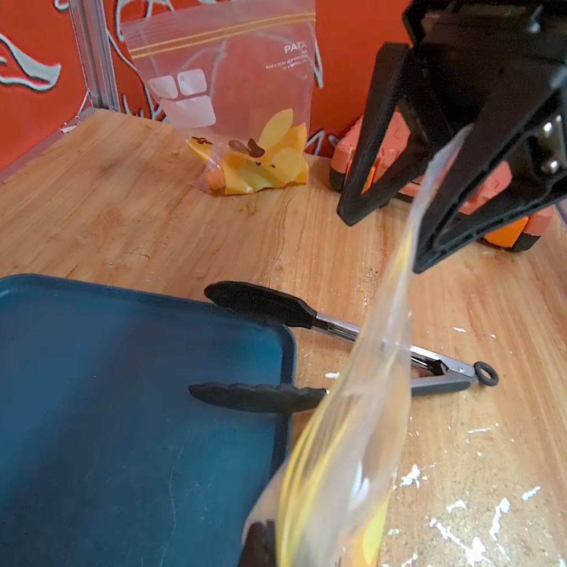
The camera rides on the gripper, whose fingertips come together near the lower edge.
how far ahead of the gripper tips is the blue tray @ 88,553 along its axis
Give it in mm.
Still 76 millimetres.
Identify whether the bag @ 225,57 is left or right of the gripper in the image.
Left, judging by the image.
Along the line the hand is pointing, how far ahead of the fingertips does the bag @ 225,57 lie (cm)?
Around 37.6 centimetres forward.
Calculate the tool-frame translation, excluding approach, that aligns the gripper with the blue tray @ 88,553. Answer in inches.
In the gripper's frame, pointing the fingers straight at the blue tray @ 88,553 calls for a shift of 4.3 inches to the left and 4.6 inches down.
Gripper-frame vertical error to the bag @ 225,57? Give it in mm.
For the arm to point straight at the bag @ 225,57, its up/down shift in the gripper frame is 136 millimetres up.
